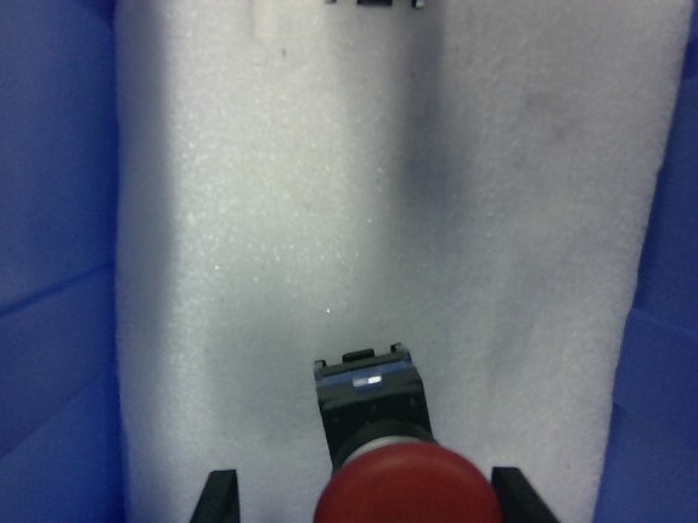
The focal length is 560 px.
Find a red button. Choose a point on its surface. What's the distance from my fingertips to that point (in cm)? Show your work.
Where the fingertips would meet: pixel (362, 496), depth ≈ 16.0 cm
Red button: pixel (407, 513), depth ≈ 11.0 cm
Ahead = object depth − fingertip depth = 11.0 − 16.0 = -5.0 cm
Right of the fingertips ≈ 0.5 cm
Down from the fingertips ≈ -1.4 cm
Total distance = √(ahead² + right² + down²) = √((-5.0)² + 0.5² + (-1.4)²) = 5.2 cm
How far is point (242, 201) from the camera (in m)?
0.17
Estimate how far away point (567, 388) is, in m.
0.19
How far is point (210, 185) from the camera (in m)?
0.17
